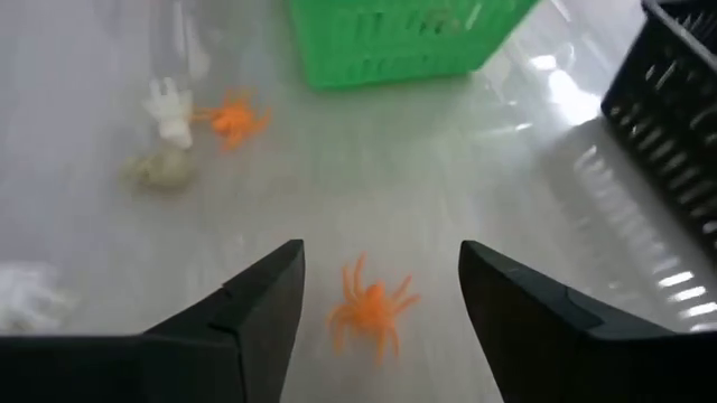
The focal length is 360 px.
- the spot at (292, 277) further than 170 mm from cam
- no
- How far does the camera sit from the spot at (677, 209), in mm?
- 154 mm
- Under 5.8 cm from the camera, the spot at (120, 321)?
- no
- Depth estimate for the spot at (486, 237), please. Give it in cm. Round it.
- 14 cm
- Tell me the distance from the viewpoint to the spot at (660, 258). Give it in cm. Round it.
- 15 cm
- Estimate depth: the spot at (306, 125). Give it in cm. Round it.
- 16 cm
